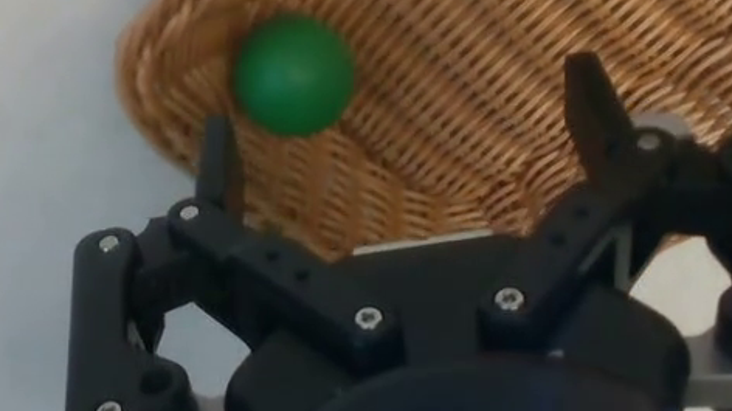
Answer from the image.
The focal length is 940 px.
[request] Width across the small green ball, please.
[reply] 1.7 inches.
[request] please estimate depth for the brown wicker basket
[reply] 13.8 inches.
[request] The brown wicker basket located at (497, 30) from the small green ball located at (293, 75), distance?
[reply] 3.1 inches.
